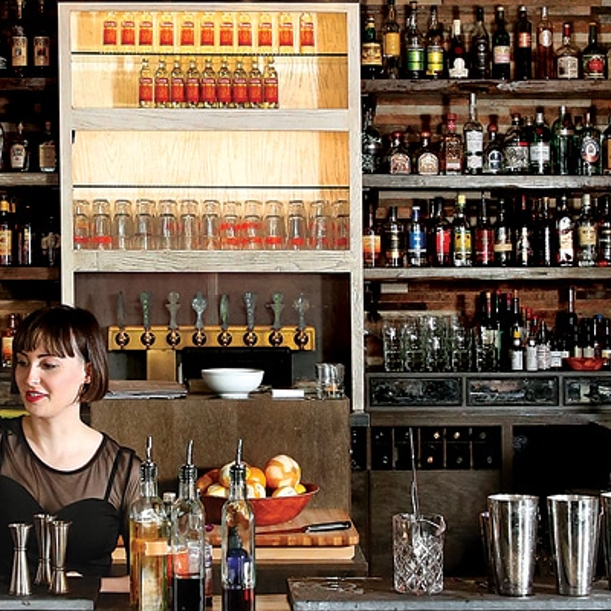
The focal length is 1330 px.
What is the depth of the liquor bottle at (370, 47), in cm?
600.4
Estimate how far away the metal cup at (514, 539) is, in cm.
221.5
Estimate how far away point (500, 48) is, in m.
6.07
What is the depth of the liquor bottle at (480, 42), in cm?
607.4
